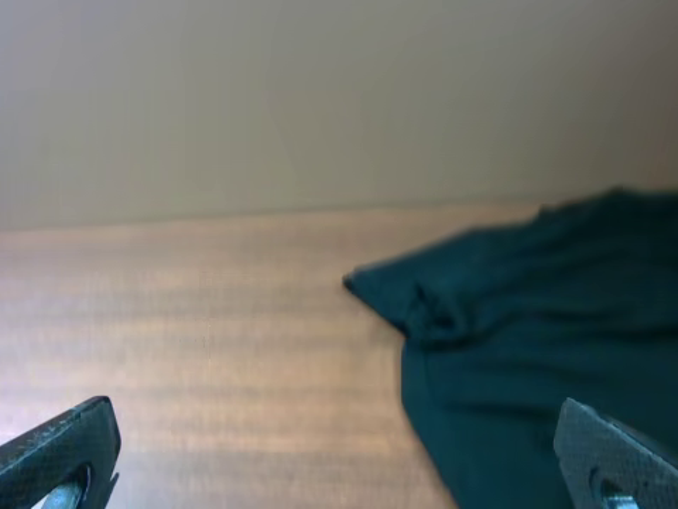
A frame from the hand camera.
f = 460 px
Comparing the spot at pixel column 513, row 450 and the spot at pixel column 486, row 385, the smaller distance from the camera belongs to the spot at pixel column 513, row 450.
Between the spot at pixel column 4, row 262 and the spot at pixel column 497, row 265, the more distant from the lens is the spot at pixel column 4, row 262.
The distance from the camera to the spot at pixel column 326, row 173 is 60.4 cm.
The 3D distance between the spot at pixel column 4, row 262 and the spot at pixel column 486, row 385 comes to 61.4 cm.
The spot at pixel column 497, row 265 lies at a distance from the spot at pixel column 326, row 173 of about 26.5 cm.
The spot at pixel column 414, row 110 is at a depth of 55.2 cm.
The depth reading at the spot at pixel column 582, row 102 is 53.0 cm.
